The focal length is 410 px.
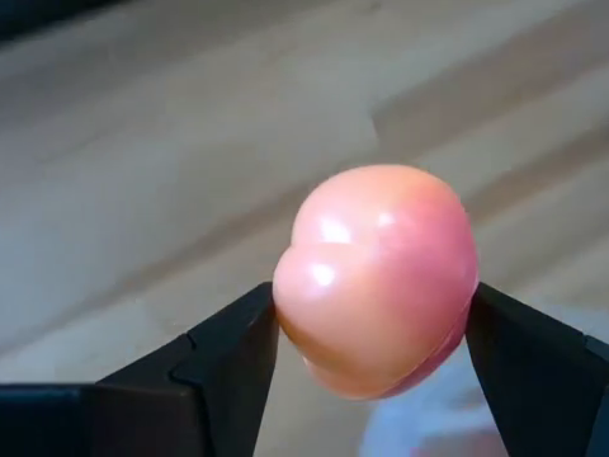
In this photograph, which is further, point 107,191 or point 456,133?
point 456,133

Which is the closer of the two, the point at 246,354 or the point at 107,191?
the point at 246,354

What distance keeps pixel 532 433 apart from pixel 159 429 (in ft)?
0.213

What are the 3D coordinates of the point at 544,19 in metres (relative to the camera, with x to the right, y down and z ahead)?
(0.113, -0.099, 0.183)

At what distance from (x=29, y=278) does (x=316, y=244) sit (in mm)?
124

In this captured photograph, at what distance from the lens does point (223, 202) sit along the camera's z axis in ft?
0.549

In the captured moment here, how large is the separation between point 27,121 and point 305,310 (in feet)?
0.422

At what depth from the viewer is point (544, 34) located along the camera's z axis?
0.184 m

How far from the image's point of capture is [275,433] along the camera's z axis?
184 mm

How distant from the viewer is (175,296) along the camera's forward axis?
16.9 cm

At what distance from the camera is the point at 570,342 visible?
0.068m

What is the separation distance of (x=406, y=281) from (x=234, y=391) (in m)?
0.039

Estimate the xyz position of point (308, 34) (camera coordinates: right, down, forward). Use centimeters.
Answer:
(0.2, -7.7, 16.5)

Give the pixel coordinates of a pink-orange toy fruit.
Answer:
(376,279)

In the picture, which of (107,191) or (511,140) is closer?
(107,191)

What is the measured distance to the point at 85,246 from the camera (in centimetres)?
16.0

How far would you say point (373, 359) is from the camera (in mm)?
84

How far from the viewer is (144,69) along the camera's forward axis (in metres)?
0.156
